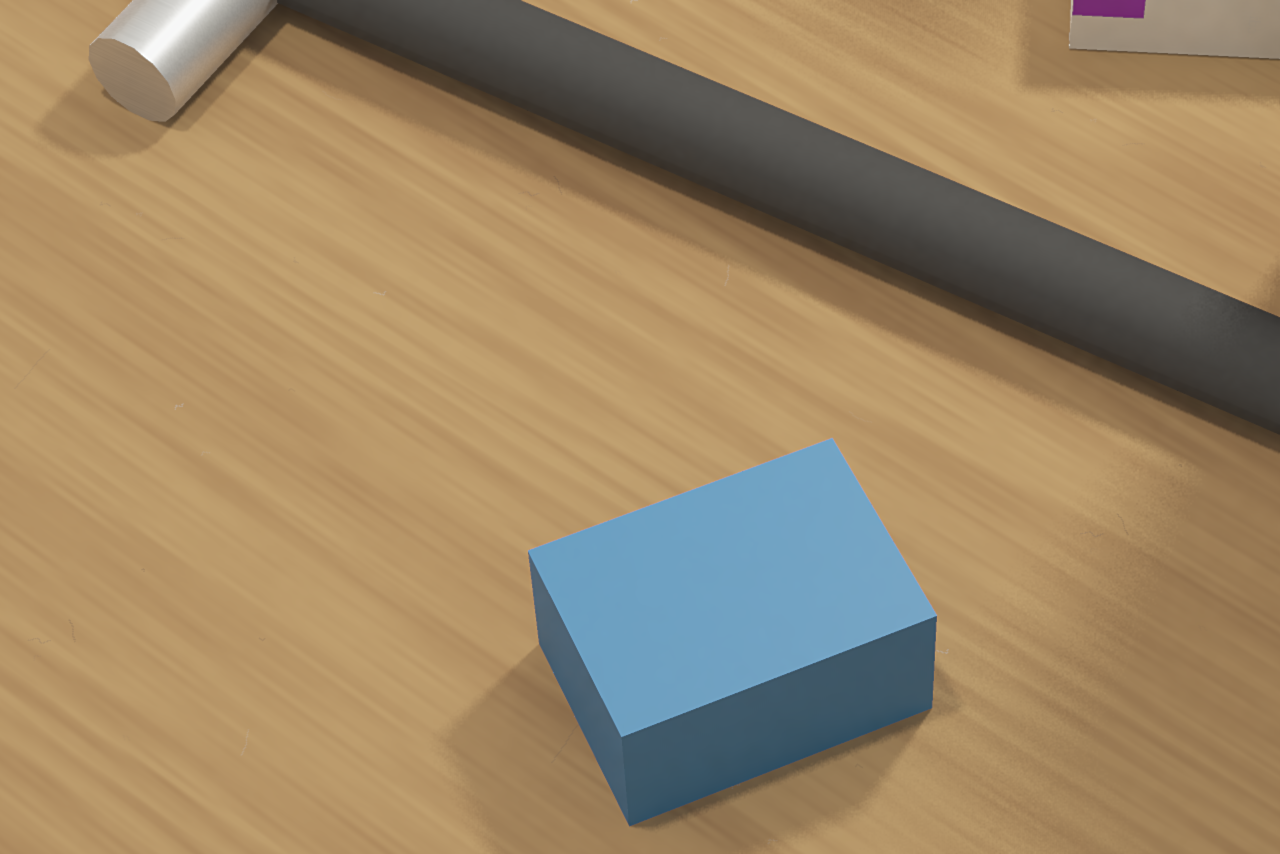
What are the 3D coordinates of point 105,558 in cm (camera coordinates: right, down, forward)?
(-12.1, 3.0, 74.9)

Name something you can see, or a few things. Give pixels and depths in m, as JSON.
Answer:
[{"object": "block", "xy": [733, 630], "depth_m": 0.687}]

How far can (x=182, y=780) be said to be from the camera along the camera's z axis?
71.2 centimetres

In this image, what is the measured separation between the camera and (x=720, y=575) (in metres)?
0.696

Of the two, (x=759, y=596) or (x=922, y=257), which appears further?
(x=922, y=257)

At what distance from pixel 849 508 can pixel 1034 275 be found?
8.8 cm

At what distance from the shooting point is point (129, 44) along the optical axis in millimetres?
810

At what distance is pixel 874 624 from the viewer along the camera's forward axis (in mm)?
686

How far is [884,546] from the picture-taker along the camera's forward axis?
698mm

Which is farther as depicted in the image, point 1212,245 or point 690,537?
point 1212,245

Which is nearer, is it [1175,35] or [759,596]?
[759,596]

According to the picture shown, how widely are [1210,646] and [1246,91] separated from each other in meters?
0.166

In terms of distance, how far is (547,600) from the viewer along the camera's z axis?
70.0cm

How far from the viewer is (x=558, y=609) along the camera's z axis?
2.271 feet

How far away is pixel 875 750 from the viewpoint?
709 millimetres

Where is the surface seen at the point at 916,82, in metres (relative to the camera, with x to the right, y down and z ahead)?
(0.069, -0.086, 0.828)

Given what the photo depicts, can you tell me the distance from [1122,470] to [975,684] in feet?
0.222

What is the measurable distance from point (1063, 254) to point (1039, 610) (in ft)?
0.280
